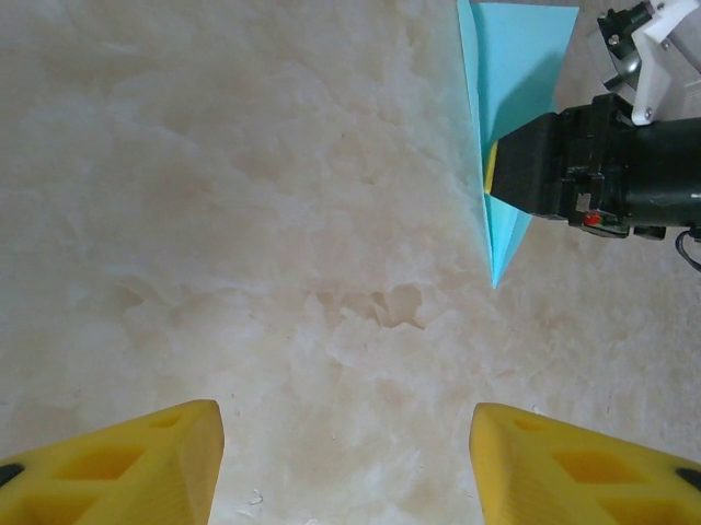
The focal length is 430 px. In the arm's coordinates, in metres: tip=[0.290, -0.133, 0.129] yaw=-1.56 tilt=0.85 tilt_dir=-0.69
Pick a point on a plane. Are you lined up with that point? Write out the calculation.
Plane: pixel (510, 66)
Where the gripper would land if lowered straight down: (186, 377)
Error right in the picture ≈ 0.202 m
Error up in the picture ≈ 0.210 m
Picture right, in the arm's axes = (cos(yaw), sin(yaw)) = (cos(-1.56), sin(-1.56)) = (0.011, -1.000)
Picture up, in the arm's axes = (-sin(yaw), cos(yaw)) = (1.000, 0.011)
Move = error right × picture right + error up × picture up = 0.202 × (0.011, -1.000) + 0.210 × (1.000, 0.011) = (0.212, -0.200) m
Goal = tip + move = (0.290, -0.133) + (0.212, -0.200) = (0.502, -0.333) m
Distance to move = √(0.212² + (-0.200)²) = 0.291 m
Lined up (within 0.02 m)? 0.291 ≥ 0.02, so no
